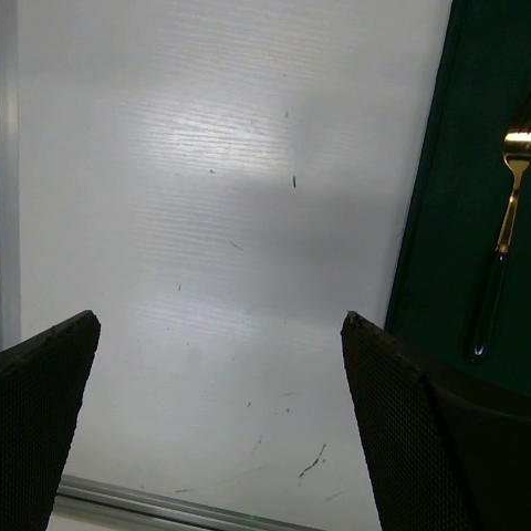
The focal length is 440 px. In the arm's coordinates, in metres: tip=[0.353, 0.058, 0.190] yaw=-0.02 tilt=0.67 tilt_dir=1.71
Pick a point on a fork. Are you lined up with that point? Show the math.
Fork: at (511, 211)
Where the gripper would land if it went straight down: (257, 239)
Gap right in the image ≈ 0.169 m
Gap up in the image ≈ 0.025 m
Image right, in the arm's axes = (cos(yaw), sin(yaw)) = (cos(-0.02), sin(-0.02)) = (1.000, -0.020)
Image up, in the arm's axes = (-sin(yaw), cos(yaw)) = (0.020, 1.000)
Move = gap right × image right + gap up × image up = 0.169 × (1.000, -0.020) + 0.025 × (0.020, 1.000) = (0.170, 0.022) m
Target = tip + move = (0.353, 0.058) + (0.170, 0.022) = (0.523, 0.080) m
Length of the move = √(0.170² + 0.022²) = 0.171 m
Lined up (within 0.02 m)? 0.171 ≥ 0.02, so no
